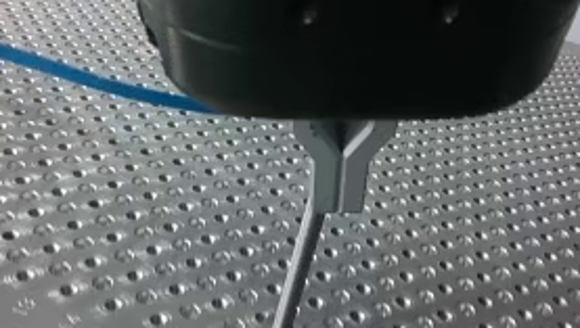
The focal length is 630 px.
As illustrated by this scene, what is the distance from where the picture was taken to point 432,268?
335 mm

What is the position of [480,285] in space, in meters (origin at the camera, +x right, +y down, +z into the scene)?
(0.099, 0.063, 0.331)

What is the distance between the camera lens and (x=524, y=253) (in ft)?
1.192

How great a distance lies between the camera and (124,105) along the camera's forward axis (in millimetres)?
418

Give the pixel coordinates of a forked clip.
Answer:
(342, 161)

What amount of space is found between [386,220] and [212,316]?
0.131 metres

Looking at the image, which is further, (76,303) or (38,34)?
(38,34)

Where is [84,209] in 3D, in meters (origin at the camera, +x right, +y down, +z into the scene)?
(-0.102, 0.023, 0.318)

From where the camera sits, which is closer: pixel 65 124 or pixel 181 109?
pixel 65 124

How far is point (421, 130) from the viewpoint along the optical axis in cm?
48.2

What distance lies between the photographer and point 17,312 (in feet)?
0.833

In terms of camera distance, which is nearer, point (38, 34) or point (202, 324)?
point (202, 324)

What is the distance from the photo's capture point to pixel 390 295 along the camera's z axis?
0.308 meters

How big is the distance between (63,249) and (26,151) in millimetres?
86

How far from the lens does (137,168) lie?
360 mm

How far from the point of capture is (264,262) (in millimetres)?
312

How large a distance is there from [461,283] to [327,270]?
73 mm

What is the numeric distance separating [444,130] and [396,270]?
190 mm
